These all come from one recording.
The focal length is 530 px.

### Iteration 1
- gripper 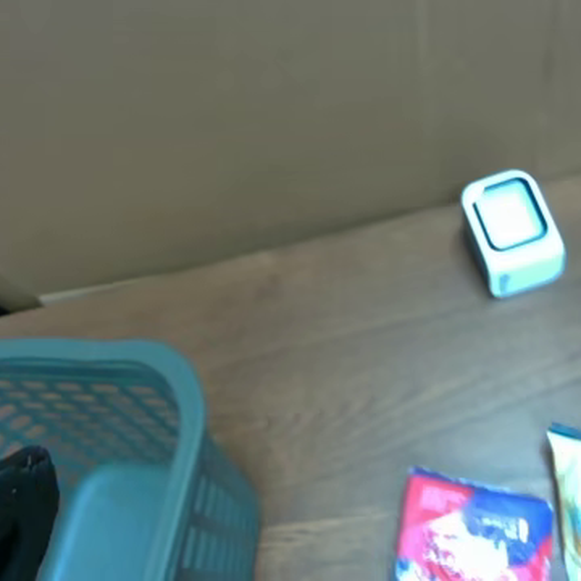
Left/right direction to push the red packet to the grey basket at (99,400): left.

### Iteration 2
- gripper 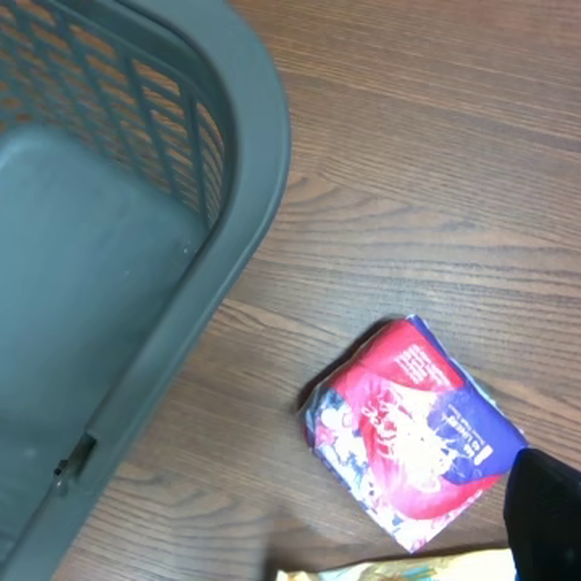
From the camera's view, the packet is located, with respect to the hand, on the right.
